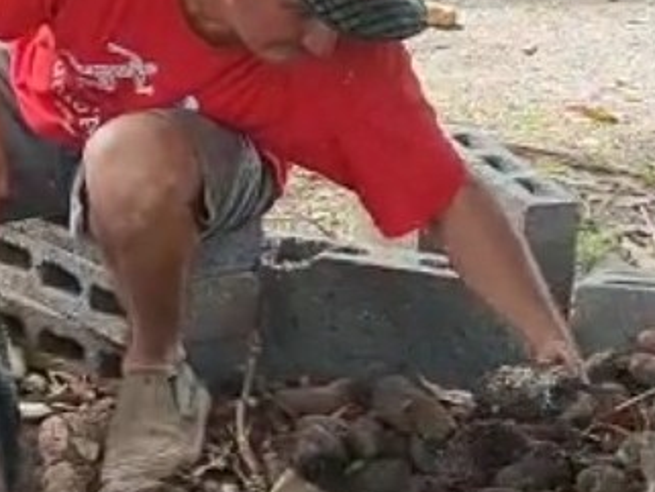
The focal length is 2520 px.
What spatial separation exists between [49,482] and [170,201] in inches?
15.0

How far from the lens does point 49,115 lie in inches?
134

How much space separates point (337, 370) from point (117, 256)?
53cm

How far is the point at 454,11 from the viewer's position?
6.56 meters

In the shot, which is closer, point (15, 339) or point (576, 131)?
point (15, 339)

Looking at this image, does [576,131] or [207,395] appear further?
[576,131]

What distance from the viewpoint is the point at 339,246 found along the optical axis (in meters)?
3.76

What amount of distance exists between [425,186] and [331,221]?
146 centimetres

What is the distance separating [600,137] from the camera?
545 cm

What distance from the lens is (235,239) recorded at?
356 centimetres

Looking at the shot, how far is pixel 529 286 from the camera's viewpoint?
3.23m

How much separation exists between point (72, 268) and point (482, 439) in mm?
746

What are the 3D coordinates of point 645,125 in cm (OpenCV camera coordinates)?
(71, -27, 559)

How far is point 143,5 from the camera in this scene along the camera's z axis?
10.7ft

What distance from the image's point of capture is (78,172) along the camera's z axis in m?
3.34

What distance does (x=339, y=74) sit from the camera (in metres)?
3.20

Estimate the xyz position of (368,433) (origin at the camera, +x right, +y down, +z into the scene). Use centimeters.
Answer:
(5, 24, 318)

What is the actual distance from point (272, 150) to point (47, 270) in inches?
20.7

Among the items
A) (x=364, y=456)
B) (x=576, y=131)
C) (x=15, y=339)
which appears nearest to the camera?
(x=364, y=456)

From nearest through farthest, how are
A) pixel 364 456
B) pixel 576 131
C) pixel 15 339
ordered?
pixel 364 456, pixel 15 339, pixel 576 131

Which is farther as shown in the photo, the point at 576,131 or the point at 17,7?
the point at 576,131

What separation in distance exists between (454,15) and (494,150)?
241 cm

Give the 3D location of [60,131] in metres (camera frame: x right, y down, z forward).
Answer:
(-0.36, -0.15, 3.42)
